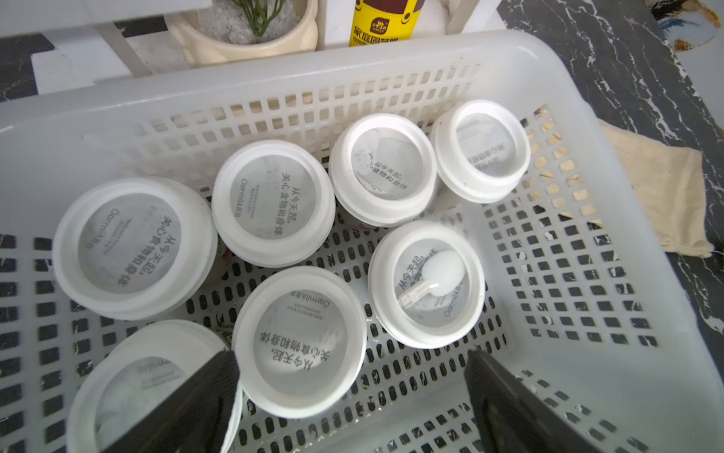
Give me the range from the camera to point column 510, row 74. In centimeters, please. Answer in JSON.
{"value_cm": 18.2}
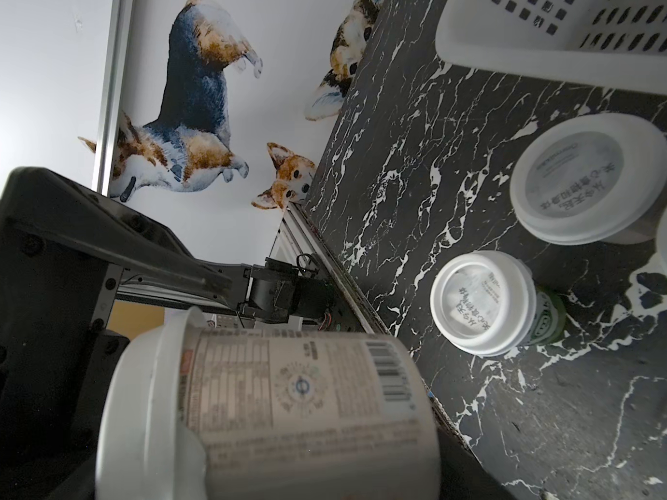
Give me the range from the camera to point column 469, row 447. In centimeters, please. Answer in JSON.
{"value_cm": 31.4}
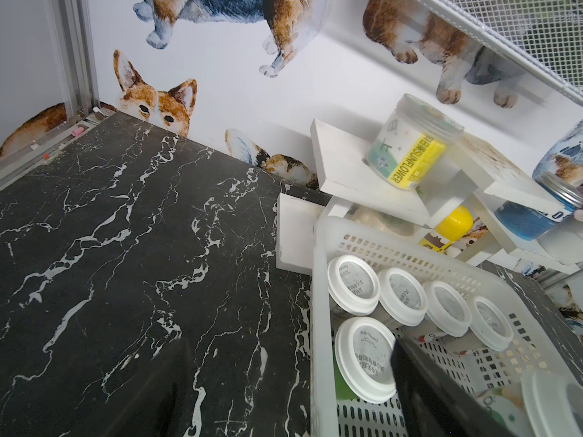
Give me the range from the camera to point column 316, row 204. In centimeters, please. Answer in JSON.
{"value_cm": 51.3}
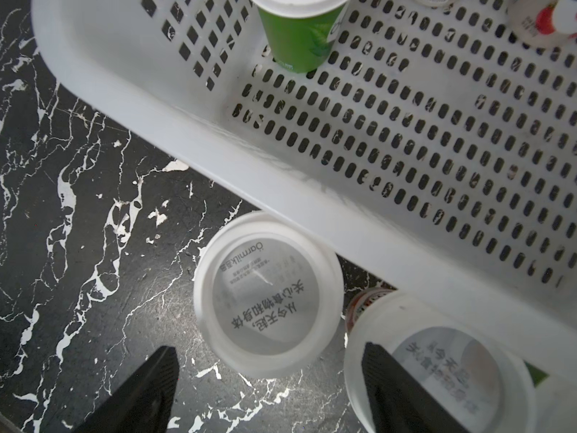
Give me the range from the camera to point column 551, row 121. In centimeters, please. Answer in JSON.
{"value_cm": 17.9}
